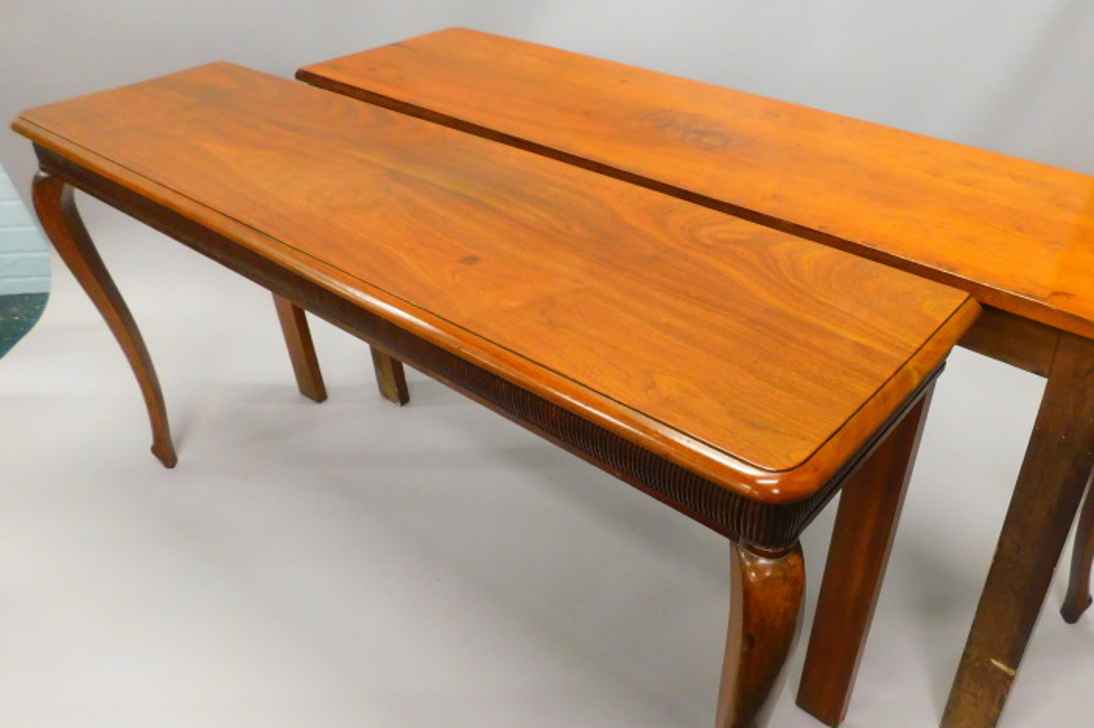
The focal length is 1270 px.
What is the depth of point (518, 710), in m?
2.273
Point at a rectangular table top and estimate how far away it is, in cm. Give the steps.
Pixel: (536, 266)
Opposite edges: (30, 111), (901, 399)
Apparent size = √((901 − 30)² + (399 − 111)²) = 917 px
Real size ≈ 129.5 cm
Depth = focal length × real size / apparent size = 1270 × 129.5 / 917 = 179.4 cm
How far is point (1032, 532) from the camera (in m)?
1.854
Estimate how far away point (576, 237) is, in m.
1.881
